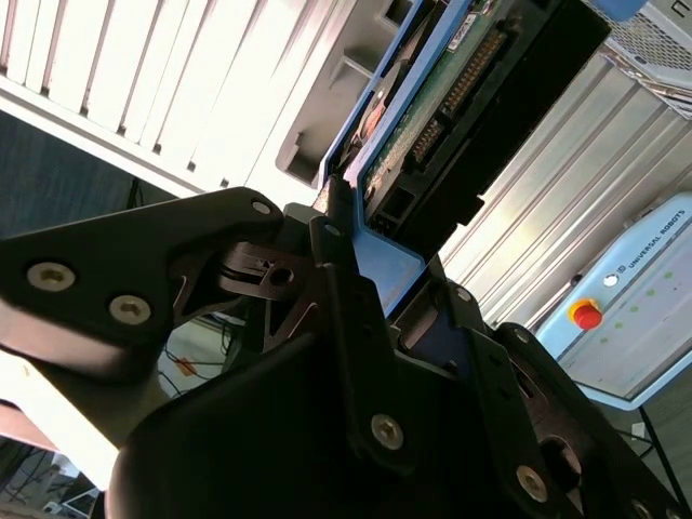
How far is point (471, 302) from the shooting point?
0.127 metres

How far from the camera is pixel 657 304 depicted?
1.731 feet

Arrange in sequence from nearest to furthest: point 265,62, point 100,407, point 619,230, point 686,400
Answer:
1. point 100,407
2. point 265,62
3. point 619,230
4. point 686,400

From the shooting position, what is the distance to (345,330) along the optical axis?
3.18 inches

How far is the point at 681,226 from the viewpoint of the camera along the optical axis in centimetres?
46.4

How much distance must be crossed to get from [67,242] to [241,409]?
0.139 ft

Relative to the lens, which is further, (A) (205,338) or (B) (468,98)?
(A) (205,338)

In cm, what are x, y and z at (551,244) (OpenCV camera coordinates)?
(25.3, -1.5, 52.0)

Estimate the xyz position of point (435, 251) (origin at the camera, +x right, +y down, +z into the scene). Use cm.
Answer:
(2.9, -0.2, 13.6)

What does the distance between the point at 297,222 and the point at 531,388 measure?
0.247ft

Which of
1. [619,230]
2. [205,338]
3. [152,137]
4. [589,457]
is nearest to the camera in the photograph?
[589,457]

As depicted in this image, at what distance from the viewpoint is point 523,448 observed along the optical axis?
77 mm

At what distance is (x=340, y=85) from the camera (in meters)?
0.421

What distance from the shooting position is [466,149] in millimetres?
121

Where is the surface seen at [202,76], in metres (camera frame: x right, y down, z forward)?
(-0.142, -0.181, 0.425)

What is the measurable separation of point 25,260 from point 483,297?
54.9cm

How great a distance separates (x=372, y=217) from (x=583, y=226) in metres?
0.464

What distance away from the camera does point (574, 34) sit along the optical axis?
0.348ft

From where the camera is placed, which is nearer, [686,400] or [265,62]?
[265,62]

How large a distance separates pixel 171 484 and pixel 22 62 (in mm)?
522

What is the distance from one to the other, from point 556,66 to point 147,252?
108mm

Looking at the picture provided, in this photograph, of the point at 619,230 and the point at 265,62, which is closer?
the point at 265,62

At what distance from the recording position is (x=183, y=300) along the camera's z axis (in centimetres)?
9.5
